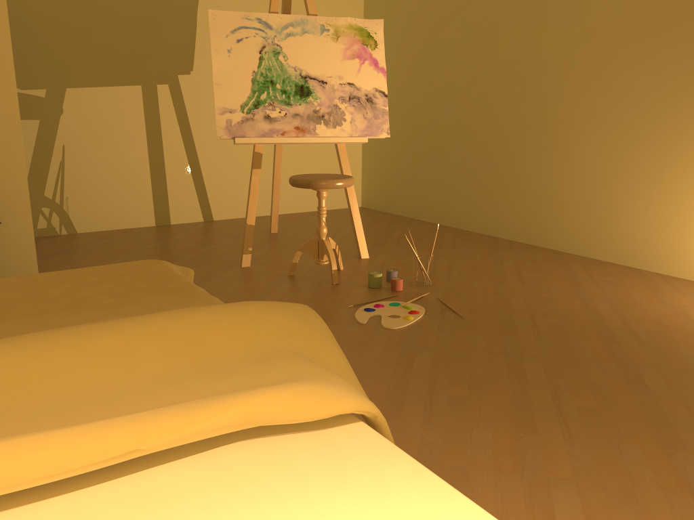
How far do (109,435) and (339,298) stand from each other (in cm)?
216

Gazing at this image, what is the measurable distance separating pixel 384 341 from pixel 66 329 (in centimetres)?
146

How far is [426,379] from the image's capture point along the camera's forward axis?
2.03 m

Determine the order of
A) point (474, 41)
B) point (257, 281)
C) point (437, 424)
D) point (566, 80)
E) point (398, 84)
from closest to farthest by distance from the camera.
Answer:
point (437, 424)
point (257, 281)
point (566, 80)
point (474, 41)
point (398, 84)

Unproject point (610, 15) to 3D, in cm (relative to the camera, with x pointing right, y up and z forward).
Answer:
(153, 142, 349)

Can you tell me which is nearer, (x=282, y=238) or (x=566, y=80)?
(x=566, y=80)

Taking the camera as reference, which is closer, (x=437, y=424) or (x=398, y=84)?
(x=437, y=424)

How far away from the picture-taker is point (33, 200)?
4272mm

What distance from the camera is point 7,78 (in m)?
2.85

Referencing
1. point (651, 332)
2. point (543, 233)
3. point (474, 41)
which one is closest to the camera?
point (651, 332)

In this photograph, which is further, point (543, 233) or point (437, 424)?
point (543, 233)

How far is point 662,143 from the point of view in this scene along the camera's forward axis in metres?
3.33

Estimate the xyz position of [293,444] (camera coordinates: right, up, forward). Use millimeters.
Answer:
(-80, -279, 908)

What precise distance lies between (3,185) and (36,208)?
1.46 metres

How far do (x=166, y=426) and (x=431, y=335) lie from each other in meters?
1.73

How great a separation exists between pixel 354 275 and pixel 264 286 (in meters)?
0.52

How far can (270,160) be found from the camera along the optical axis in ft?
17.1

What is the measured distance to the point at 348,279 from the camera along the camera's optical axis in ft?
10.7

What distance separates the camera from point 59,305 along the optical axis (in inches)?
56.2

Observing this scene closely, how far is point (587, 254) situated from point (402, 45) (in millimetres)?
2413

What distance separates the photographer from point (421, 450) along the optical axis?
1.60m

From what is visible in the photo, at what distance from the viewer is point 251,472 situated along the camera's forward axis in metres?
0.84

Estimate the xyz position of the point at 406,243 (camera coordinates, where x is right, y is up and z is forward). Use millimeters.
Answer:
(419, 116, 4201)
